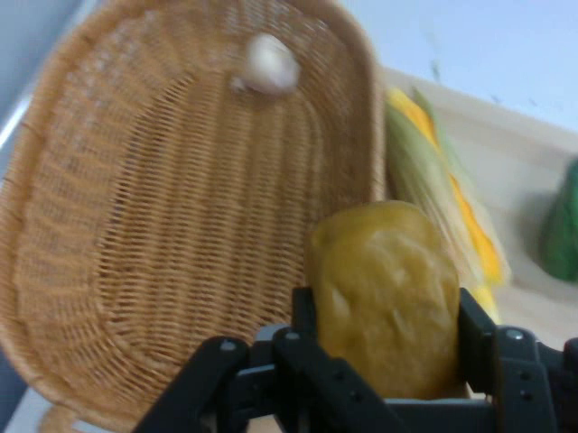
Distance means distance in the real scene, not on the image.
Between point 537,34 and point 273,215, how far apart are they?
28.3 centimetres

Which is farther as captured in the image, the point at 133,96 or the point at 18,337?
the point at 133,96

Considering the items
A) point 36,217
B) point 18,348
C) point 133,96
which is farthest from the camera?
point 133,96

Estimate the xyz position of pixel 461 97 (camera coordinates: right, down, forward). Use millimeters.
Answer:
(144, -99, 459)

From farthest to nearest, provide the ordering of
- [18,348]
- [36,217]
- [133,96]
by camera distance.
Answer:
[133,96] > [36,217] > [18,348]

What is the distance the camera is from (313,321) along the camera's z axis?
154 millimetres

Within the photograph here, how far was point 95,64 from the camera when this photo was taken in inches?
17.90

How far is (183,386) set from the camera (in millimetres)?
114

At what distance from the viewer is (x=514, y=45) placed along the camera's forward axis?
1.566 feet

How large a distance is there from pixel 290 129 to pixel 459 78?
0.151 metres

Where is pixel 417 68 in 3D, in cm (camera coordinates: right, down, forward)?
(11.1, -12.9, 47.7)

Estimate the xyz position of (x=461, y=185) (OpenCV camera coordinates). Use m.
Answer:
(0.121, -0.022, 0.387)

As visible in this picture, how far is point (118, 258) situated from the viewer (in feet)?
1.379

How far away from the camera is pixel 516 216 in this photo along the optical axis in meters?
0.409

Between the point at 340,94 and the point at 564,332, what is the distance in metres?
0.235

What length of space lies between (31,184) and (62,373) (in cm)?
14.0

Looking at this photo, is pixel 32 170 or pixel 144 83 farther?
pixel 144 83

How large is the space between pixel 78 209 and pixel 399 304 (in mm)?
335

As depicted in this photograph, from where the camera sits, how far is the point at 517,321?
37.7cm

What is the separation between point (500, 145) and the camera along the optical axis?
1.430 feet

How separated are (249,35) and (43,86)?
174mm

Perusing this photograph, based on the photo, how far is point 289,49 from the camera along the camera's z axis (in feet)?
1.487

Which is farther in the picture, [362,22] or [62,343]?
[362,22]
